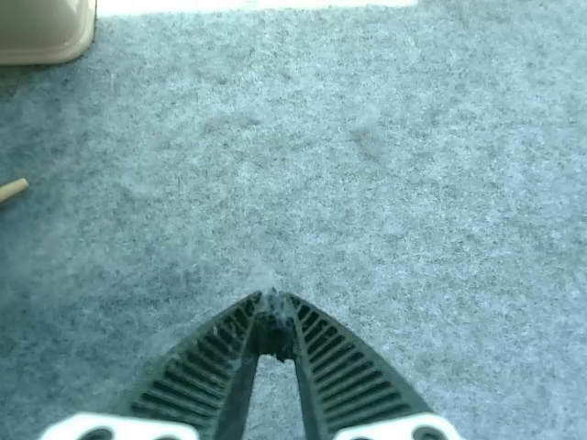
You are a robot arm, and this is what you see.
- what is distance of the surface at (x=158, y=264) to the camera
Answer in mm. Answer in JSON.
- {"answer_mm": 166}
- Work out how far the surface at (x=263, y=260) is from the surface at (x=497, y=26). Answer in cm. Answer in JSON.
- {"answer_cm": 19.5}
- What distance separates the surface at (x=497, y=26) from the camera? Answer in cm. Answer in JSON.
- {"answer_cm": 24.0}
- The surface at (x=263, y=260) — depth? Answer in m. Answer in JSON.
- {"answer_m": 0.171}
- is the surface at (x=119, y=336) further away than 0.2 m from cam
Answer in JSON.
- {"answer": false}
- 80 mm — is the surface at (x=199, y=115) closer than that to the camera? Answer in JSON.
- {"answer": false}
